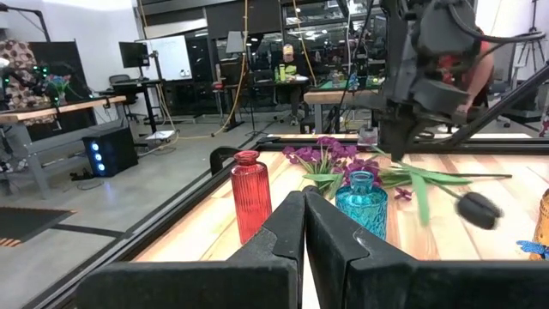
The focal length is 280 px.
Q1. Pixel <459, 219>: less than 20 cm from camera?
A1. no

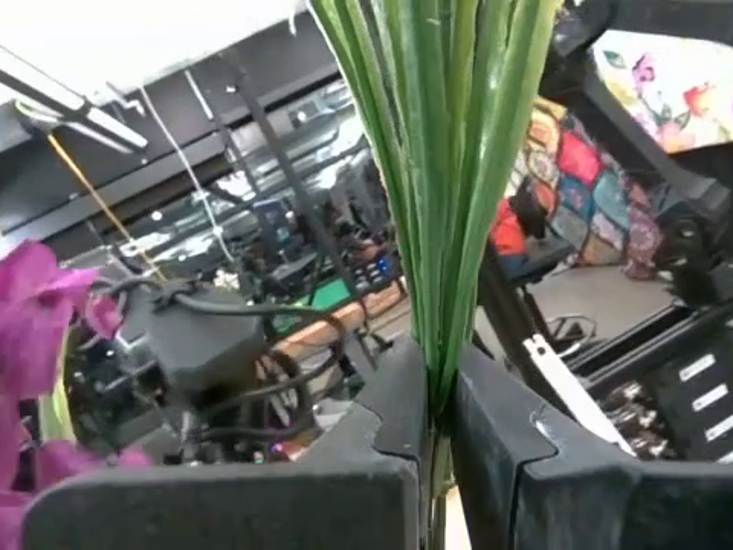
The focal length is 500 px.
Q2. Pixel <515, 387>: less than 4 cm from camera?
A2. no

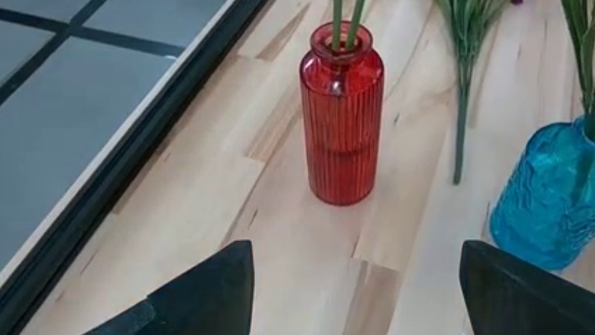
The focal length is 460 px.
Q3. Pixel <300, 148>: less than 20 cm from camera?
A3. no

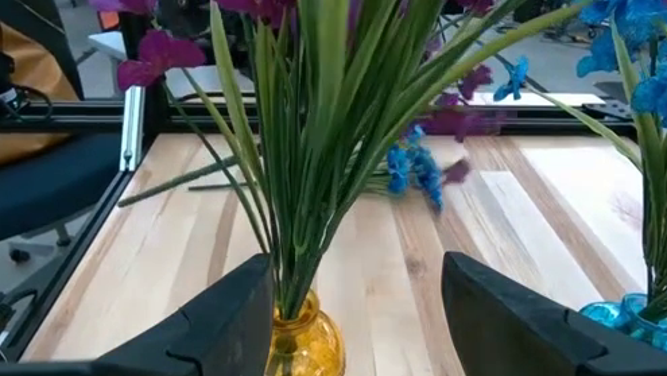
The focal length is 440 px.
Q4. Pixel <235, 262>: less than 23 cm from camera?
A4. no

